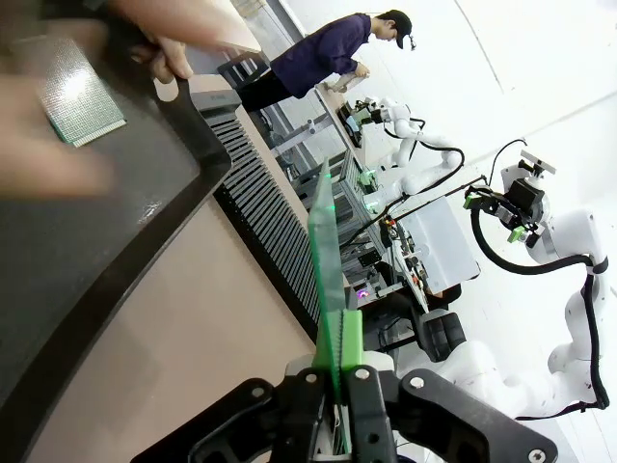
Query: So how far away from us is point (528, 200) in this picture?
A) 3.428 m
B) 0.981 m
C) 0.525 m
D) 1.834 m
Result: C
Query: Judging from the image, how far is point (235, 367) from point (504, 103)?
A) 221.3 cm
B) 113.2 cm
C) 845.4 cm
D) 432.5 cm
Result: D
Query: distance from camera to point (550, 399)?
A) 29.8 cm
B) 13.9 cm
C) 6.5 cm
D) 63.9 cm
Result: D
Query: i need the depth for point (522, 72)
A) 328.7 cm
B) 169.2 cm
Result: A
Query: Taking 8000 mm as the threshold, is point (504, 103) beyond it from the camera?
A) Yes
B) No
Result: B
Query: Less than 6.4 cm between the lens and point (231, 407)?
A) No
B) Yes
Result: A
